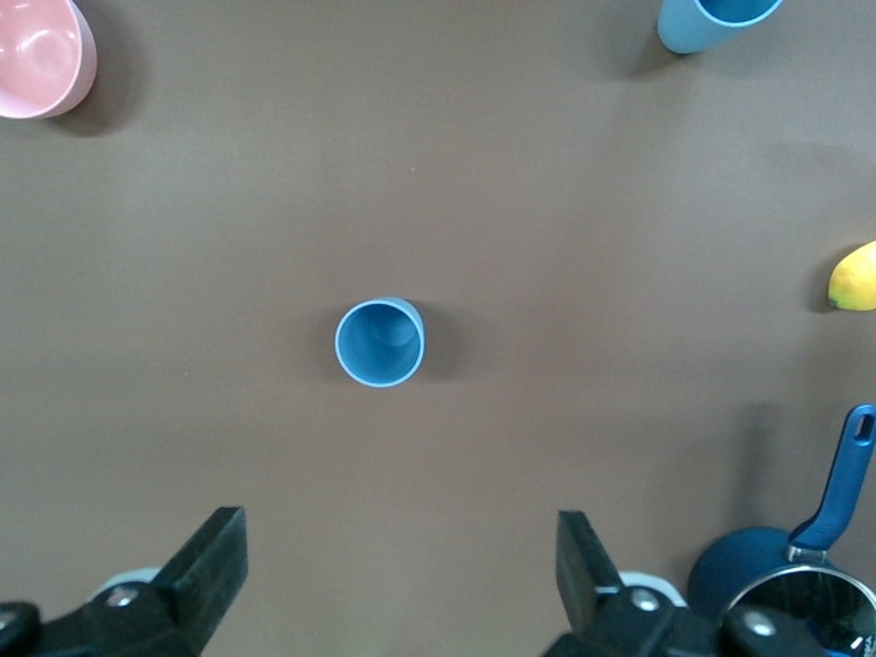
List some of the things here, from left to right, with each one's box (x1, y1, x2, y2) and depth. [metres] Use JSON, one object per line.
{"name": "pink bowl", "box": [0, 0, 97, 119], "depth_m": 0.526}
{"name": "blue cup", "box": [335, 297, 426, 387], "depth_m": 0.573}
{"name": "blue cup", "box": [687, 405, 876, 657], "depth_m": 0.515}

